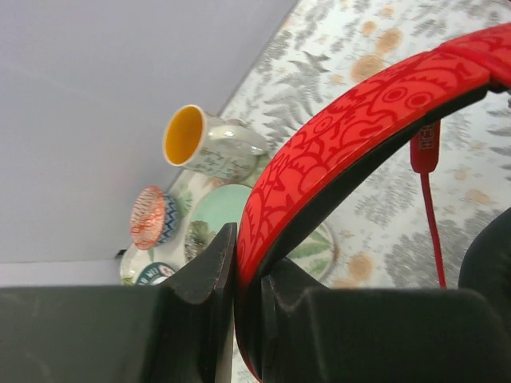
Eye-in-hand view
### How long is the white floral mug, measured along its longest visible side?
Roughly 143 mm

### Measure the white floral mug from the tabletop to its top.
Roughly 122 mm

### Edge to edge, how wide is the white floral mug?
Roughly 77 mm

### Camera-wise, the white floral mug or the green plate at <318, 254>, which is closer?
The green plate

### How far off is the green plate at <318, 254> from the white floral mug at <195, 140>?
Roughly 244 mm

